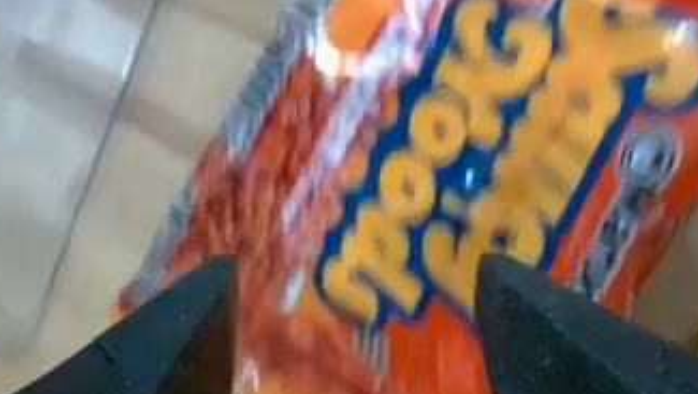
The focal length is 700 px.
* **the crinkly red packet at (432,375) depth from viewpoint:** 14.6 cm
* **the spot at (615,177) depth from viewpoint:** 13.2 cm
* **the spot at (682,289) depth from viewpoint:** 16.2 cm
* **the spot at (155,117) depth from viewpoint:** 23.1 cm
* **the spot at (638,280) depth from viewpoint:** 13.3 cm
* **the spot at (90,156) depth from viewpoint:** 24.4 cm
